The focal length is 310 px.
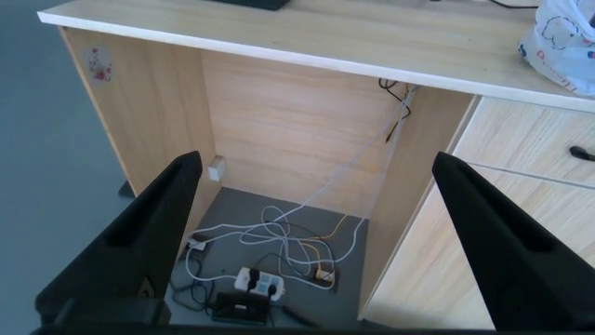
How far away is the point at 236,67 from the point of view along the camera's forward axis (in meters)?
0.984

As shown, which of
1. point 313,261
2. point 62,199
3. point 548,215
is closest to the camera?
point 548,215

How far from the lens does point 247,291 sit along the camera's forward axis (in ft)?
3.670

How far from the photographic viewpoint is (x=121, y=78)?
68.1cm

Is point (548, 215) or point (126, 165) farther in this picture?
point (126, 165)

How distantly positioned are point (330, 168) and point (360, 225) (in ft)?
1.007

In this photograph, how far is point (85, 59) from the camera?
58.3 cm

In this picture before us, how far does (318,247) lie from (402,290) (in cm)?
44.4

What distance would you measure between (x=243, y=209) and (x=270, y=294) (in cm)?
41.3

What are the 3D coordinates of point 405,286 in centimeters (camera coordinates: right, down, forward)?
(29.8, 31.1, 84.9)

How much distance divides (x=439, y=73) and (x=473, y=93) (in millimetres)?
58

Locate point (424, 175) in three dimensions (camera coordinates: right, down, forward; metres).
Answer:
(0.266, 0.001, 0.645)

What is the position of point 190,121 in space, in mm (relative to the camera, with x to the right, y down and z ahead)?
(-368, -180, 1017)

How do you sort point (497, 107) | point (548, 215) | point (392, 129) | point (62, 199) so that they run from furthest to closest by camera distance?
point (62, 199)
point (392, 129)
point (548, 215)
point (497, 107)

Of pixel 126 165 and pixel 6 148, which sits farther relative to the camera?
pixel 6 148

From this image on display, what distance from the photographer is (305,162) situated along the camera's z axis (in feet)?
3.994

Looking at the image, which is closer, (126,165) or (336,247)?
(126,165)

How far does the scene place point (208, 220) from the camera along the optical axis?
1.350 m

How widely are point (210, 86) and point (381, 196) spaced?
2.404 ft

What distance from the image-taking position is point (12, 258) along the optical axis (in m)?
1.202

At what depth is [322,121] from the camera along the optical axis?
1.065 m

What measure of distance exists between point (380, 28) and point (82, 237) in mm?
1392

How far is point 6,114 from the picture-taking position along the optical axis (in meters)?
1.684
